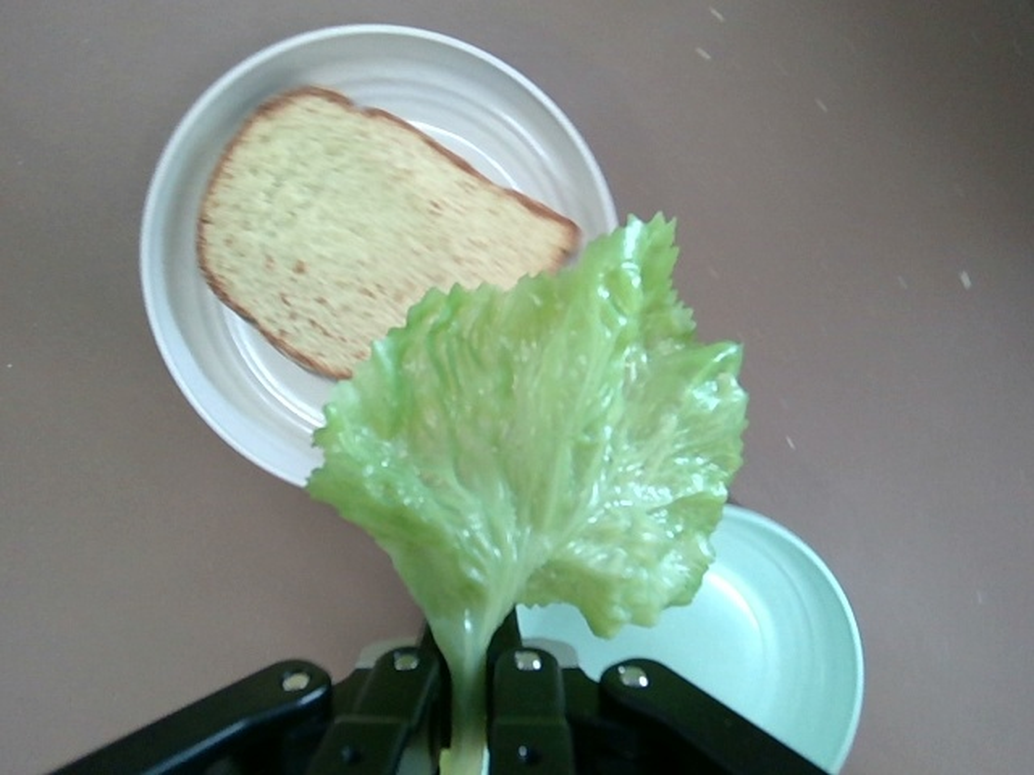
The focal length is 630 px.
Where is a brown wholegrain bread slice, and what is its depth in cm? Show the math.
Position in the image: (340, 210)
Endpoints: (301, 364), (434, 142)
Size in the image = sqrt((434 - 301)^2 + (364 - 142)^2) = 259 px
Physical size: about 10.8 cm
Distance = focal length * physical size / size in the image = 630 * 10.8 / 259 = 26.3 cm
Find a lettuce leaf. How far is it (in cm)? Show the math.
Position in the image: (533, 443)
Endpoints: (392, 561), (742, 391)
Size in the image = sqrt((742 - 392)^2 + (561 - 391)^2) = 389 px
Physical size: about 8.1 cm
Distance = focal length * physical size / size in the image = 630 * 8.1 / 389 = 13.1 cm
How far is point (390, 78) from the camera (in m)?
0.260
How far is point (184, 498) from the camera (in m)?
0.285
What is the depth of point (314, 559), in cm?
29.5
